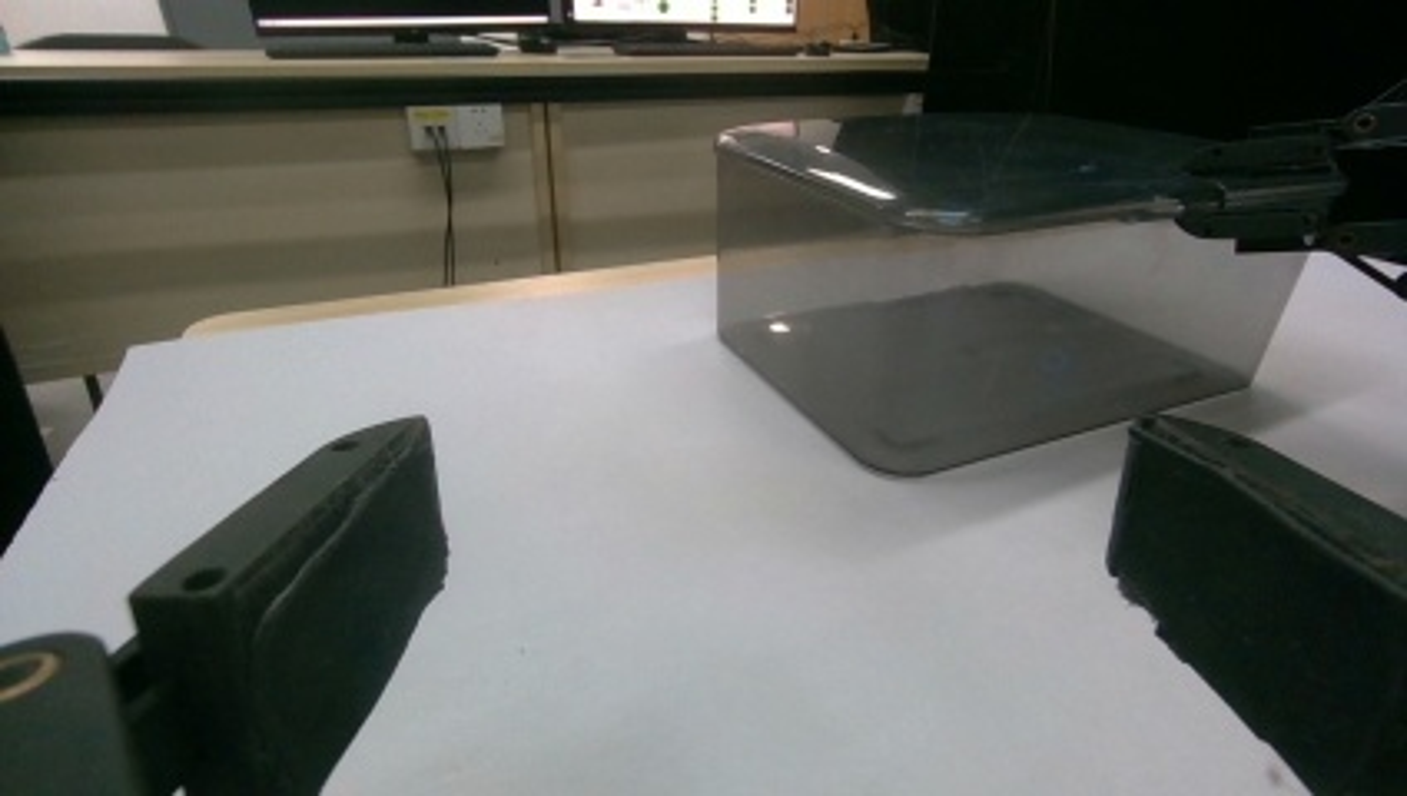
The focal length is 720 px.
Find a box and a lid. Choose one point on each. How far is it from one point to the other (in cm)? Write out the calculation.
Box: pixel (980, 306), depth: about 24.4 cm
Lid: pixel (954, 174), depth: about 26.5 cm
Difference across the image: about 5.2 cm
Depth difference = 26.5 - 24.4 = 2.1 cm
Straight-line distance = sqrt(difference across the image^2 + depth difference^2) = sqrt(5.2^2 + 2.1^2) = 5.6 cm
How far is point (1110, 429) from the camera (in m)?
0.307
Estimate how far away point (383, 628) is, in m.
0.077
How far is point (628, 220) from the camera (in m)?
1.611
